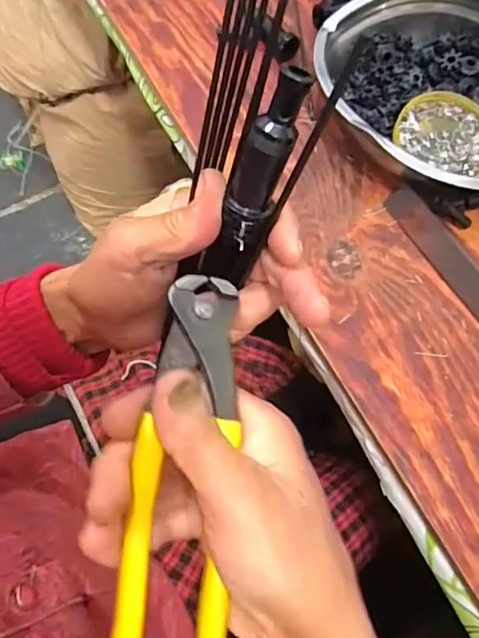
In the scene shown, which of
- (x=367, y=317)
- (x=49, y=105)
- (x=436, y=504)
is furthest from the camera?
(x=49, y=105)

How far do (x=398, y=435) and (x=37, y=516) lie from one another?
27.1 cm

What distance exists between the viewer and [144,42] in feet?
1.594

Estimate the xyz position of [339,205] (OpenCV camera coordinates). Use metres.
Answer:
(0.086, -0.099, 0.444)

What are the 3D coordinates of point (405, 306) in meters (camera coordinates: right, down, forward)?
(0.135, -0.011, 0.420)

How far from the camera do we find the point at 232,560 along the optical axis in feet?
0.634

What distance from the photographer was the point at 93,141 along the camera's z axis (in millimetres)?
1003

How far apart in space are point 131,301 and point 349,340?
8.26 inches

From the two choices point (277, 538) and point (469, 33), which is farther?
point (469, 33)

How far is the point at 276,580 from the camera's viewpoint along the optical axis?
188 millimetres

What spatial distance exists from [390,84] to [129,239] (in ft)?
1.117

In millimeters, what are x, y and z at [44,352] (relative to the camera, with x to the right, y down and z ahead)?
(-109, 18, 290)

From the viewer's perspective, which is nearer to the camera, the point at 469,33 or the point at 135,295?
the point at 135,295

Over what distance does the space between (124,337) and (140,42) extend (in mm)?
342

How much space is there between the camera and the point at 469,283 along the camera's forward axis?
0.419 metres

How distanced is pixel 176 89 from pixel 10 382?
30.8cm

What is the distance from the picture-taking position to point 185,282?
0.724 ft

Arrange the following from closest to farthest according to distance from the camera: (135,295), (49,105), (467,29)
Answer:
(135,295)
(467,29)
(49,105)

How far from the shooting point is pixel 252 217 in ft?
0.713

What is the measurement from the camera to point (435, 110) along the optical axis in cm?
44.1

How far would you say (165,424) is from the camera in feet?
0.689

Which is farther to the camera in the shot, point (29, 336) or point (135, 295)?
point (29, 336)

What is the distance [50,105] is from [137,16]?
59.3 centimetres
